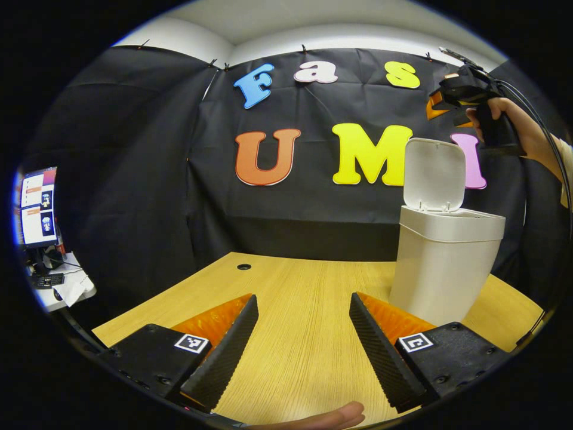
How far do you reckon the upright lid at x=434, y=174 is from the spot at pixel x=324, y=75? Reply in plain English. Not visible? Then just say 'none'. ~76.6 cm
